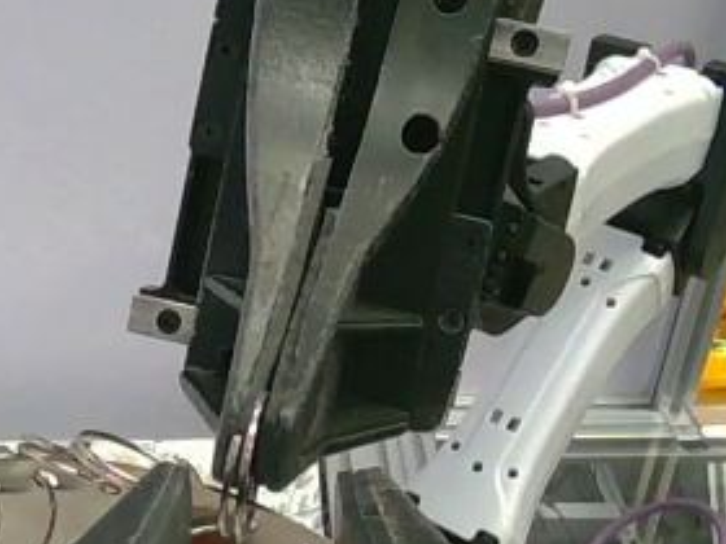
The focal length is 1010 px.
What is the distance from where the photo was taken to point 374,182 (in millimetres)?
189

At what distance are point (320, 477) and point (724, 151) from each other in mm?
390

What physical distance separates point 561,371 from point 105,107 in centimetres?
37.6

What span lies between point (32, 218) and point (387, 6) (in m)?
0.59

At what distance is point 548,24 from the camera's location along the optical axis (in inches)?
28.23

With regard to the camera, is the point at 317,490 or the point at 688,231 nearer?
the point at 688,231

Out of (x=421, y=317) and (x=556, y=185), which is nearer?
(x=421, y=317)

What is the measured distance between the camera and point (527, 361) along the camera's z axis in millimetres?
547

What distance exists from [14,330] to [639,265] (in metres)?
0.49

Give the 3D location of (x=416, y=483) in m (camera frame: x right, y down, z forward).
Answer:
(0.028, 0.112, 0.531)

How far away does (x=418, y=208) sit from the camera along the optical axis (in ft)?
0.72

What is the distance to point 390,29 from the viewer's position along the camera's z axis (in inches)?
8.31

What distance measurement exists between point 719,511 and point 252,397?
68.9 cm

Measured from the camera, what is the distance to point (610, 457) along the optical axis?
0.82m

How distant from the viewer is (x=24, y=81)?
698mm

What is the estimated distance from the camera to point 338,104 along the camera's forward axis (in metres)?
0.20

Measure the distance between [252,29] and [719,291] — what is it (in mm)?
675

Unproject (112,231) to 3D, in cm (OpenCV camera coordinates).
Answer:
(-19.1, -3.0, 76.1)

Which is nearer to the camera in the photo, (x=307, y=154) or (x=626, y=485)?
(x=307, y=154)

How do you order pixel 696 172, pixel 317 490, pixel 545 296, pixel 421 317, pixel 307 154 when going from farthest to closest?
pixel 317 490, pixel 696 172, pixel 545 296, pixel 421 317, pixel 307 154

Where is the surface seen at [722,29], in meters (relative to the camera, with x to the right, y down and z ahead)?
(0.247, -0.166, 0.735)

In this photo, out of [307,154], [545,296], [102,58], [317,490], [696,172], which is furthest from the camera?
[317,490]

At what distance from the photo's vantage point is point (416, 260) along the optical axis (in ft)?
0.72
